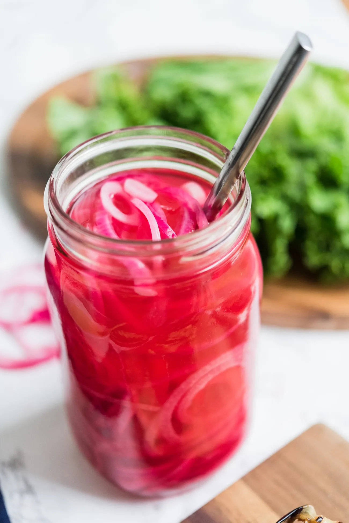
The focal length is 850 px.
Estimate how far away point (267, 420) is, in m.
0.443
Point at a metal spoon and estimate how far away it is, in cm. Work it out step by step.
Pixel: (258, 121)
Opposite edges: (206, 217), (305, 35)
Size in pixels = sqrt((305 - 206)^2 + (217 - 35)^2) = 207 px
Physical size ≈ 7.8 cm
Depth = focal length * physical size / size in pixels = 850 * 7.8 / 207 = 32.0 cm
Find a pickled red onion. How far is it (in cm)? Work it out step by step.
Pixel: (182, 395)
Opposite edges: (146, 441), (235, 348)
Size in pixels = sqrt((235 - 146)^2 + (441 - 348)^2) = 129 px
Physical size ≈ 5.5 cm
Depth = focal length * physical size / size in pixels = 850 * 5.5 / 129 = 36.2 cm
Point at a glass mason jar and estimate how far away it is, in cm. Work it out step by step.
Pixel: (154, 320)
Opposite edges: (138, 129), (167, 492)
Size in pixels = sqrt((167 - 138)^2 + (492 - 129)^2) = 364 px
Physical size ≈ 15.5 cm
Depth = focal length * physical size / size in pixels = 850 * 15.5 / 364 = 36.2 cm
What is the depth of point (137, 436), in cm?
37.9
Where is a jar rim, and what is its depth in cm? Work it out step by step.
Pixel: (147, 246)
Opposite edges: (44, 198), (249, 196)
Size in pixels = sqrt((249 - 44)^2 + (198 - 196)^2) = 205 px
Physical size ≈ 8.2 cm
Depth = focal length * physical size / size in pixels = 850 * 8.2 / 205 = 34.0 cm
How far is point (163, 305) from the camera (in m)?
0.341
